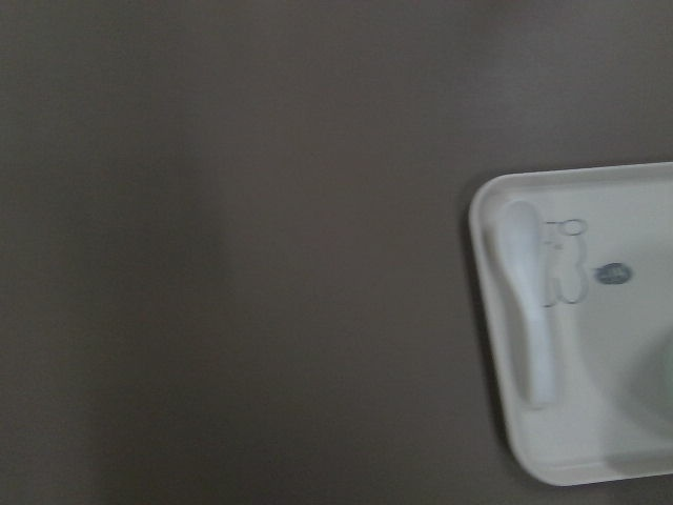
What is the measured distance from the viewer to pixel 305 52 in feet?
1.154

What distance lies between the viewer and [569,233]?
1.174ft

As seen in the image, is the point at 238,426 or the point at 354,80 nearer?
the point at 238,426

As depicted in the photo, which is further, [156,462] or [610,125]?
[610,125]

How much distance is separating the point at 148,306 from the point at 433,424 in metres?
0.206

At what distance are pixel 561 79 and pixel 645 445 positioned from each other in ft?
0.894

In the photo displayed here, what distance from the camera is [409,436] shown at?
0.329m

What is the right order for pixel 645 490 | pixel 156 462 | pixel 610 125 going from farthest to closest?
pixel 610 125
pixel 645 490
pixel 156 462

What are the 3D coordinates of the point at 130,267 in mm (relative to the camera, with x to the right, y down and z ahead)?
(-136, 8, 324)

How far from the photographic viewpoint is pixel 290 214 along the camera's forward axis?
0.338m

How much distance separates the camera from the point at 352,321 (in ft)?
1.094

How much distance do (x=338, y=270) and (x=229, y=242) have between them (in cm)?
7.6

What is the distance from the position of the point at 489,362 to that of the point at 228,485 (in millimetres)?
193

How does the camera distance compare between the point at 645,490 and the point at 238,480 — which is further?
the point at 645,490

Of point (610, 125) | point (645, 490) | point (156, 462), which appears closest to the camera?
point (156, 462)

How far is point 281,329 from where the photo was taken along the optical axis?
32.9cm

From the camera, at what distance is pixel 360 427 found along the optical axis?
0.327 m

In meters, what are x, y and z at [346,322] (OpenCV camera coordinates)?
(0.006, 0.046, 0.333)

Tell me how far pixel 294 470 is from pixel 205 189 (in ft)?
0.645

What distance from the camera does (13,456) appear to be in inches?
12.01

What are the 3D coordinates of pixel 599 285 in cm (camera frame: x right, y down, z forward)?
(19.1, 2.2, 35.6)

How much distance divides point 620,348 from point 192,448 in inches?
12.01

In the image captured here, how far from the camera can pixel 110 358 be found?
0.317 meters
